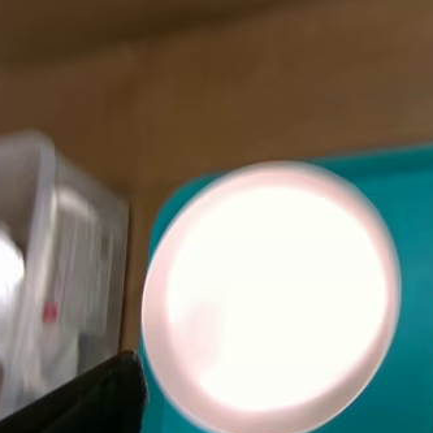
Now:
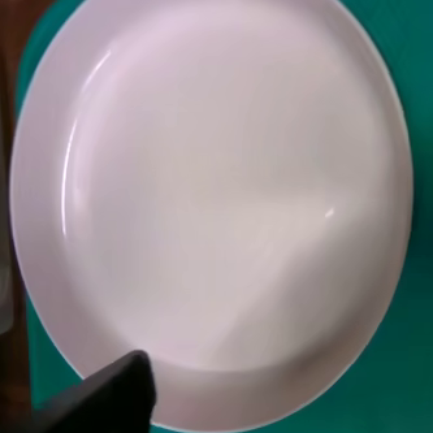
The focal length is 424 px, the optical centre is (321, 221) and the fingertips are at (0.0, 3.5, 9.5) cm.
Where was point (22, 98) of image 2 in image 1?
[159, 236]
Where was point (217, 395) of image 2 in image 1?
[267, 420]
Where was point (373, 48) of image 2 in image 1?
[379, 217]
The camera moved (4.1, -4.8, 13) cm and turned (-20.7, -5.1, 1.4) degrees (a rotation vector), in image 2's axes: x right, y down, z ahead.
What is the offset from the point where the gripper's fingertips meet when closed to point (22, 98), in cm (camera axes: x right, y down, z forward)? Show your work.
Same point in image 1: (159, 236)
Lens distortion: small
Corrected for the turn = (159, 236) rotated by (20.7, 5.1, -1.4) degrees = (193, 83)
Disparity in x = 193 - 22 = 171 px
Pixels from centre = 193 - 321 = -128 px
Depth = (focal length * move right - pixels from centre * move ahead) / disparity = (424 * 4.1 - (-128) * 13) / 171 = (1738.4 - (-1664)) / 171 = 3402.4 / 171 = 19.9 cm
Right of the camera ≈ -14.2 cm
Down from the camera ≈ -5.9 cm
From the fingertips = (right, down, depth) - fingertips = (-14.2, -5.9, 19.9) - (0.0, 3.5, 9.5) = (-14.2, -9.4, 10.4) cm
Between the fingers? no
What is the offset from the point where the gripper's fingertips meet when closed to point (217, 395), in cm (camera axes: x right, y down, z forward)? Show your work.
Same point in image 1: (267, 420)
Lens distortion: small
Corrected for the turn = (267, 420) rotated by (20.7, 5.1, -1.4) degrees = (311, 254)
Disparity in y = 254 - 395 = -141 px
Pixels from centre = 254 - 221 = 33 px
Depth = (focal length * move down - pixels from centre * move ahead) / disparity = (424 * (-4.8) - 33 * 13) / (-141) = (-2035.2 - 429) / (-141) = -2464.2 / (-141) = 17.5 cm
Right of the camera = (x - centre x) * depth / focal length = (217 - 321) * 17.5 / 424 = -4.3 cm
Down from the camera = (y - centre y) * depth / focal length = (395 - 221) * 17.5 / 424 = 7.2 cm
From the fingertips = (right, down, depth) - fingertips = (-4.3, 7.2, 17.5) - (0.0, 3.5, 9.5) = (-4.3, 3.7, 8.0) cm
Between the fingers? no
